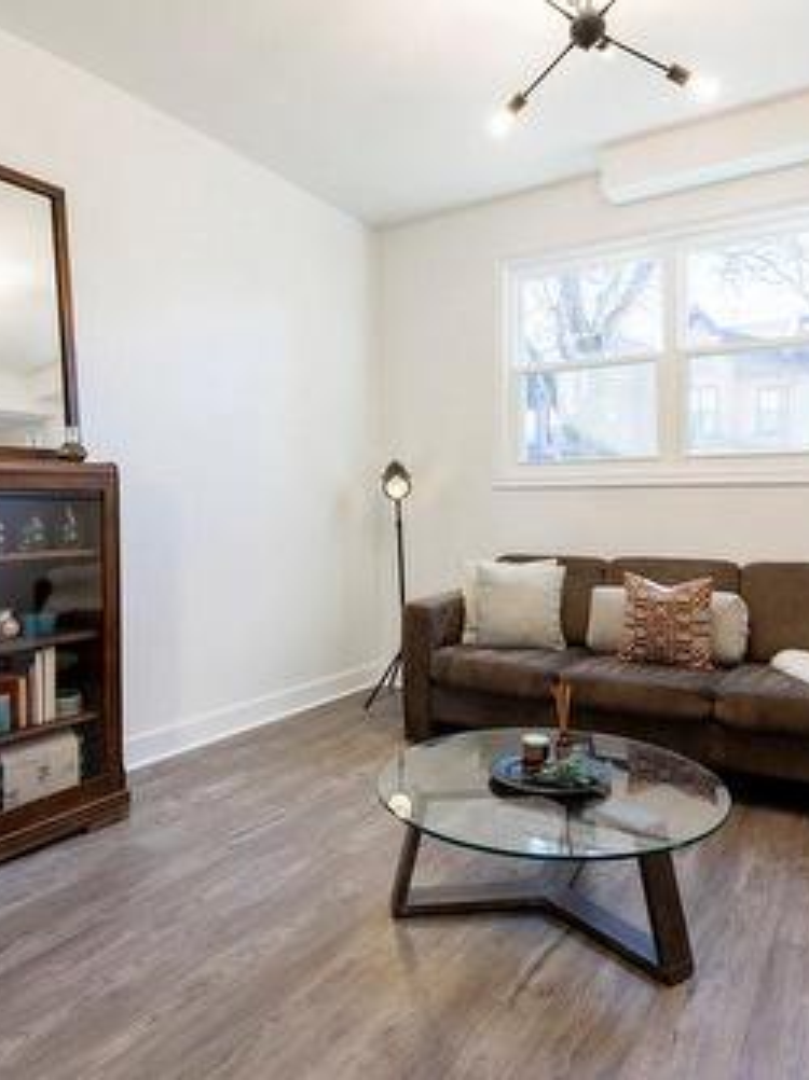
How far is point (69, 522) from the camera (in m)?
2.65
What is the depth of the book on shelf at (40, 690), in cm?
255.7
